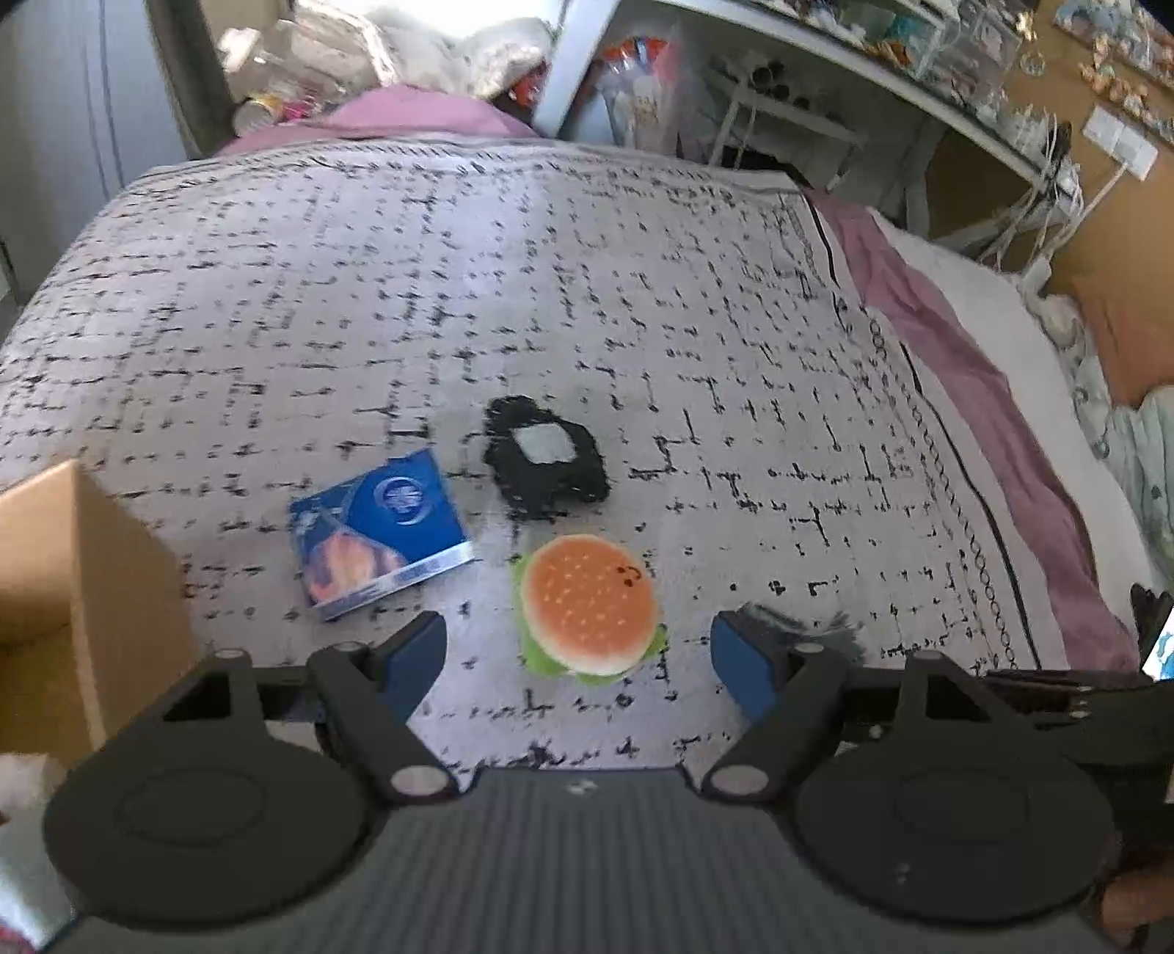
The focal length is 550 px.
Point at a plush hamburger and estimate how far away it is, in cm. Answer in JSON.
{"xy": [591, 609], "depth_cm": 19.4}
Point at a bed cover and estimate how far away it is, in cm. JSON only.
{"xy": [513, 293], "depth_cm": 34.0}
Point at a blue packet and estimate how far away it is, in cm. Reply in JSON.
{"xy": [382, 531], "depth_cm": 21.0}
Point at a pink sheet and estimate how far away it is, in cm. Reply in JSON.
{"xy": [976, 382], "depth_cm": 39.6}
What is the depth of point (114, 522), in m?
0.140
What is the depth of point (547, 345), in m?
0.312
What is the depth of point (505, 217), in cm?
39.4
